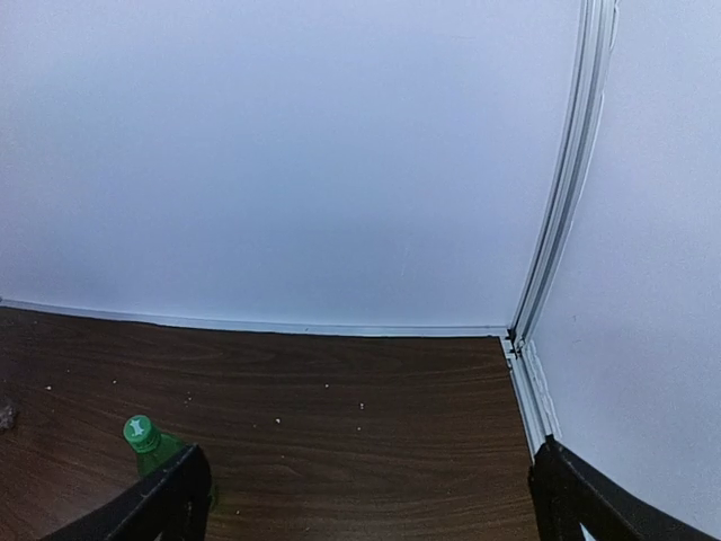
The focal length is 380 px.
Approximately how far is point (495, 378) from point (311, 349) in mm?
277

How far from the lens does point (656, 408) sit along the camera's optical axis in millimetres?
265

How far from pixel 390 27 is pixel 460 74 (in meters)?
0.10

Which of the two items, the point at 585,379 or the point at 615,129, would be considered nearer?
the point at 615,129

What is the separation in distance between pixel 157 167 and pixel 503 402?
0.58 metres

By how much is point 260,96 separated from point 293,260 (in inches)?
9.32

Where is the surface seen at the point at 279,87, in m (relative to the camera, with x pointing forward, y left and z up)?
(0.410, 0.101, 0.213)

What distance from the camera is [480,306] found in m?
0.59

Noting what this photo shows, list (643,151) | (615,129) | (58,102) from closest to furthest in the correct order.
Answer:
(643,151)
(615,129)
(58,102)

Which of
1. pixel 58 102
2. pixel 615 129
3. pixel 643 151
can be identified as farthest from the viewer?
pixel 58 102

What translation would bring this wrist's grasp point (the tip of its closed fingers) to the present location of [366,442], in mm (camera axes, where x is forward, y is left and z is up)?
(351, 1, -162)

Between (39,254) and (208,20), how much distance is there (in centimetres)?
55.7

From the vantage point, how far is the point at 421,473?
1.330ft

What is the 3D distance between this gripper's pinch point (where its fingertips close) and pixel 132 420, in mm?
292

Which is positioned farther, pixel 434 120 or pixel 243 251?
pixel 243 251

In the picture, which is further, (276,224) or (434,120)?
(276,224)

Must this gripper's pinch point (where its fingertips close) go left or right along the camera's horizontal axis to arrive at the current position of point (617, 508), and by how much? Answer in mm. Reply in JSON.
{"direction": "right", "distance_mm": 49}

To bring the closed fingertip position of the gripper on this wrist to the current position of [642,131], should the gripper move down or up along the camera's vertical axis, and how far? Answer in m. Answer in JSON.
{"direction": "up", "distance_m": 0.194}

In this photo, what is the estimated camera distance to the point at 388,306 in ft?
1.94

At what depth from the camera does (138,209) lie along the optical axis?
1.648ft

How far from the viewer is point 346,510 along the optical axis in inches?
14.50

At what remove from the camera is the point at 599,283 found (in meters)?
0.40

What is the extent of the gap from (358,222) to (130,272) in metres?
0.40

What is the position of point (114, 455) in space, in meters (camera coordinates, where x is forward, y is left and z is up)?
(0.392, 0.337, -0.252)

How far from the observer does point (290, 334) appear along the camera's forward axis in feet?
1.95

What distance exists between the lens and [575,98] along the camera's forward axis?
0.39 meters

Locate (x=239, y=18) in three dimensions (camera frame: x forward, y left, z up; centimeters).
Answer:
(36.1, 14.6, 28.9)
